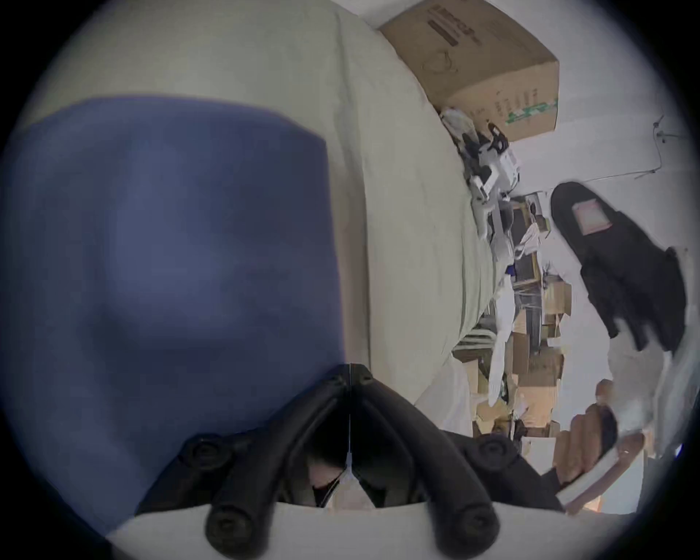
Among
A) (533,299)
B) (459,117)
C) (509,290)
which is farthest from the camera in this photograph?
(533,299)

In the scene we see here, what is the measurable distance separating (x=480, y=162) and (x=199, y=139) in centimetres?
71.4

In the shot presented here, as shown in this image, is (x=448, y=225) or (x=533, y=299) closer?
(x=448, y=225)

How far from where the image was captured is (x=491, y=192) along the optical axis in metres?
0.49

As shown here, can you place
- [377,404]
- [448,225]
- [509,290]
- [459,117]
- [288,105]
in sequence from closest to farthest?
[377,404]
[288,105]
[448,225]
[459,117]
[509,290]

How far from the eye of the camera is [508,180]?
1.515 ft

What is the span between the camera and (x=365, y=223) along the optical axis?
15.4 centimetres

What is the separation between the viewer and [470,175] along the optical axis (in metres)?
0.50

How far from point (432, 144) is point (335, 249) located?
346 mm

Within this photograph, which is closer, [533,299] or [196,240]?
[196,240]

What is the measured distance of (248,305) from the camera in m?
0.09

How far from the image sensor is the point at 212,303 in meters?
0.08

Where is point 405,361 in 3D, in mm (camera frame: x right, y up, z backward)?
(50, -73, -176)

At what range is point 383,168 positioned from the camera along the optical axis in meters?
0.18

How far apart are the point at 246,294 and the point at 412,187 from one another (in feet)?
0.68

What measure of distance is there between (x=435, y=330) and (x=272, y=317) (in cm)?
18.3

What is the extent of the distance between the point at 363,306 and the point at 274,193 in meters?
0.09

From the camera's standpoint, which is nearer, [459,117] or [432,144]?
[432,144]

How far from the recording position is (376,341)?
0.498 ft

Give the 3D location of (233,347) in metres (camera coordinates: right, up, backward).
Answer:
(-0.057, -0.032, -0.087)

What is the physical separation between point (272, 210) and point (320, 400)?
3.85 inches

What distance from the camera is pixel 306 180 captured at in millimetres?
122

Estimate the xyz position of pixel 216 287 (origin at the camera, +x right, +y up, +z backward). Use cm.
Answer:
(-6.3, -0.3, -8.5)
